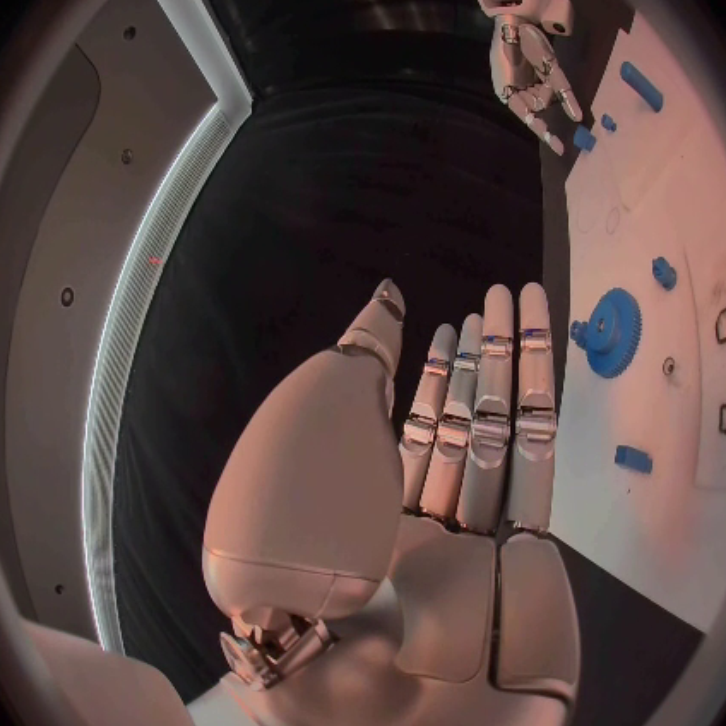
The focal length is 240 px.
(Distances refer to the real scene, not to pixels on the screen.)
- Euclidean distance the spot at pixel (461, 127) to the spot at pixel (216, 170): 1.152 m.
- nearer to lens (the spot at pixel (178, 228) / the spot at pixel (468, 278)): The spot at pixel (468, 278).
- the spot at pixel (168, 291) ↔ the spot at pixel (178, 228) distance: 0.284 m.
